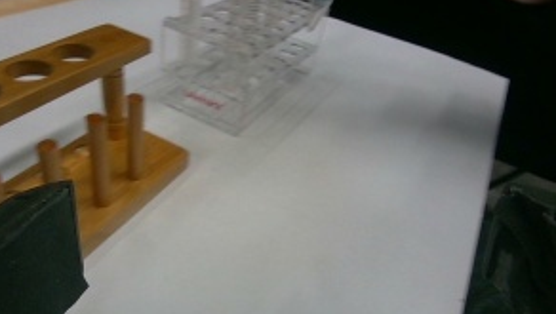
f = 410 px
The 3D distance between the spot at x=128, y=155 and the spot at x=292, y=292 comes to 124 millimeters.
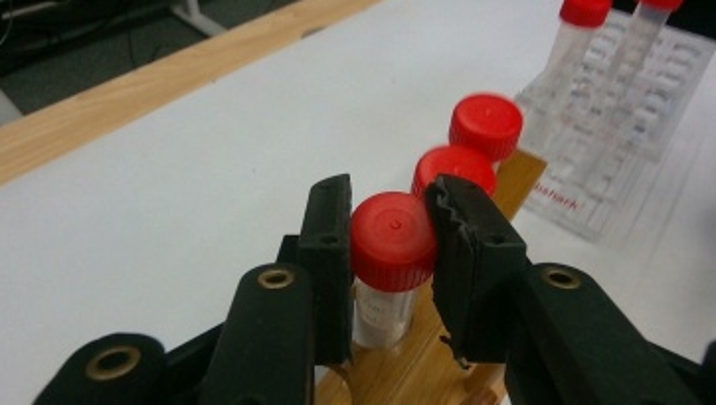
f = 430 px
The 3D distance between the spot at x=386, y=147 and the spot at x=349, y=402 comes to 224 millimeters.
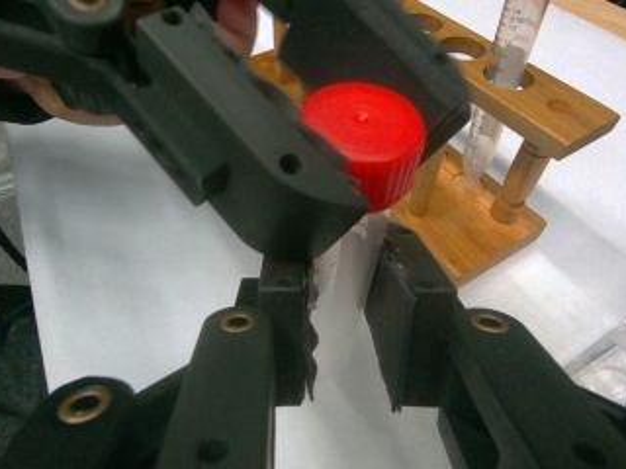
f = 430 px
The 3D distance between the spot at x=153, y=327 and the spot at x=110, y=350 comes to 22 millimeters.
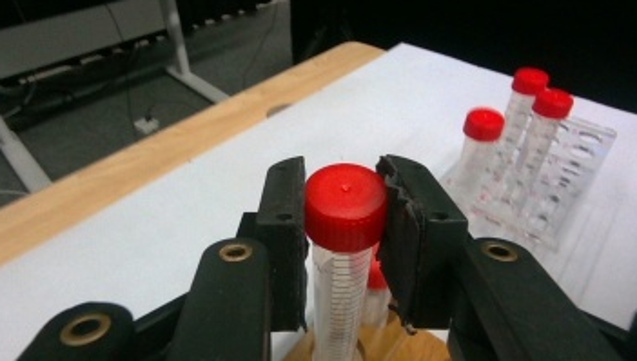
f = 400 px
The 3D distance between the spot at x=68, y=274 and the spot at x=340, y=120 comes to 304 millimeters.
